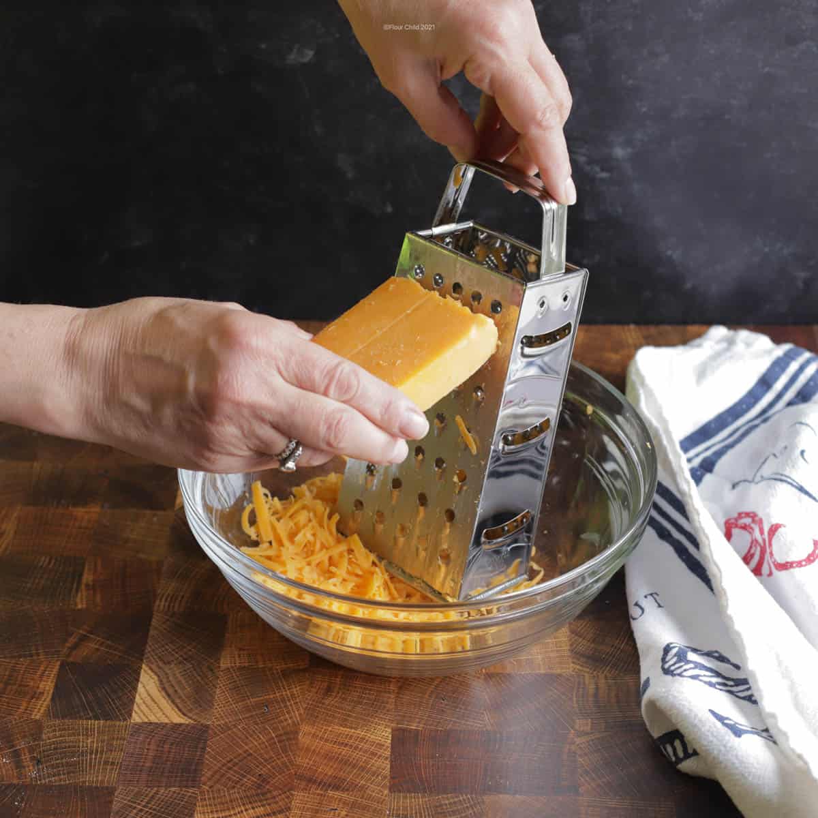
[request] Tell me how long the metal box grater seen at x=495, y=407 is, end to end. Report lengths in inches.
[reply] ~8.7 inches
[request] If you measured straight from the block of cheddar cheese seen at x=413, y=339 to the metal box grater seen at x=495, y=407 with a ruler, what would you get, in inches?
[reply] ~2.4 inches
